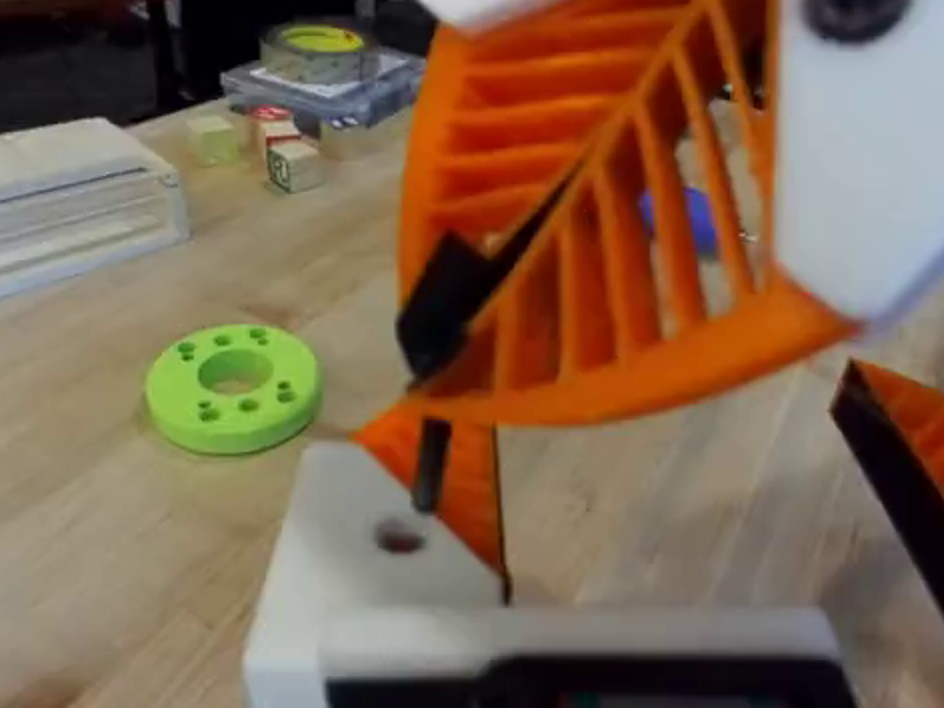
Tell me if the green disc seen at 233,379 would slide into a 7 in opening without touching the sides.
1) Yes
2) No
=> 1
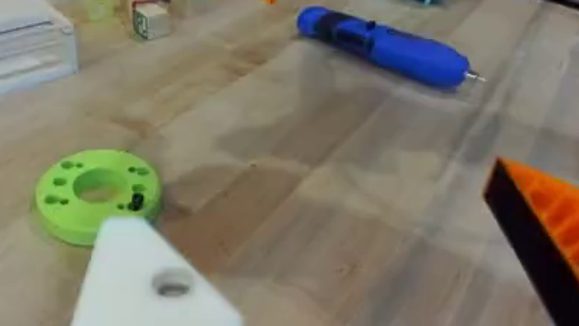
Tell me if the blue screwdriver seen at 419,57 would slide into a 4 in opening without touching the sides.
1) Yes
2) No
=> 1
